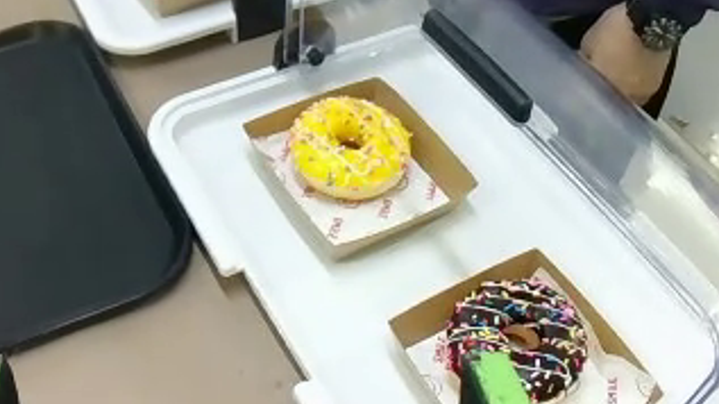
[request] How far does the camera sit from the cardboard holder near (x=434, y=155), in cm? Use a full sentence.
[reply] The distance between the lens and the cardboard holder near (x=434, y=155) is 63.3 cm.
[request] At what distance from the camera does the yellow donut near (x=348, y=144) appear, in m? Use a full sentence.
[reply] Looking through the camera, the yellow donut near (x=348, y=144) is about 0.639 m away.
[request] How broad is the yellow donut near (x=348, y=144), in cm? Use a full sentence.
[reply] Width-wise, the yellow donut near (x=348, y=144) comes in at 8.8 cm.
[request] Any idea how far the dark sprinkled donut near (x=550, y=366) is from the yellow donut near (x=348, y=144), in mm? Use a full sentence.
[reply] The real-world distance between the dark sprinkled donut near (x=550, y=366) and the yellow donut near (x=348, y=144) is approximately 238 mm.
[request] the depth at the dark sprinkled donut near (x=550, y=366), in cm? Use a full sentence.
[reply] The dark sprinkled donut near (x=550, y=366) sits 48.2 cm from the camera.
